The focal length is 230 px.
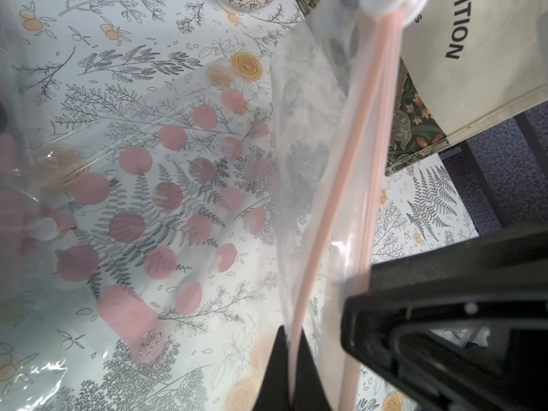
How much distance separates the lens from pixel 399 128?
0.31 meters

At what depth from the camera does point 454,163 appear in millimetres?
403

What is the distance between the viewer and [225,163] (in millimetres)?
250

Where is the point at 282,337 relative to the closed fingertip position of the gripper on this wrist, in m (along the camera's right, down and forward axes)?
(-0.002, -0.004, -0.010)

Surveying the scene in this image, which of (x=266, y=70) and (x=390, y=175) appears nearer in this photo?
(x=266, y=70)

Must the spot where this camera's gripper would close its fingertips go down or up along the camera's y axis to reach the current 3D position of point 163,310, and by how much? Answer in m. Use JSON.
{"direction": "down", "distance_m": 0.033}

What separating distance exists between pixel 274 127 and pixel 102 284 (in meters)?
0.22

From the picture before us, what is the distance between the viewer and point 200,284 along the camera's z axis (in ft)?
0.71

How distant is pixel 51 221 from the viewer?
0.19 m

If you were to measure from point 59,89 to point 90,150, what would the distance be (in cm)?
5.7

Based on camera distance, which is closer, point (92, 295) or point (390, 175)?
point (92, 295)

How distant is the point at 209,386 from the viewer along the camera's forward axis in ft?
0.66

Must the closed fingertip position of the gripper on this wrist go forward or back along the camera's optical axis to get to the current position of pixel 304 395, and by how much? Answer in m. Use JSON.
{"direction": "back", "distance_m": 0.034}

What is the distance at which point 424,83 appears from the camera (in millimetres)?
259

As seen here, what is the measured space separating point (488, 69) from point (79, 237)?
0.39 m

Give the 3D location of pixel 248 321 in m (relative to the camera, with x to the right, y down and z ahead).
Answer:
(-0.024, 0.103, 0.222)

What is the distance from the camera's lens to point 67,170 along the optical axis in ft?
0.66

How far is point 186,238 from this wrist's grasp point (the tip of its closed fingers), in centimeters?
15.3

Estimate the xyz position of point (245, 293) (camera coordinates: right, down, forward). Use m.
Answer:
(-0.026, 0.080, 0.227)

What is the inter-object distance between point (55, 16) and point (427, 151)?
1.388 feet

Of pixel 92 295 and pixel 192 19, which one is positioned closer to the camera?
pixel 92 295

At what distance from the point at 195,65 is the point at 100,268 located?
8.34 inches

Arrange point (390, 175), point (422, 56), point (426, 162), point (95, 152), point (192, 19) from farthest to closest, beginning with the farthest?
point (426, 162) → point (390, 175) → point (192, 19) → point (422, 56) → point (95, 152)

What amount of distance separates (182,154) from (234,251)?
0.10 meters

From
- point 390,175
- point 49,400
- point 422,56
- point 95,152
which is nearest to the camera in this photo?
point 49,400

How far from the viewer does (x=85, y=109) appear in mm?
215

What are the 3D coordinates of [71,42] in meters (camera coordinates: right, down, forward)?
(-0.186, -0.140, 0.223)
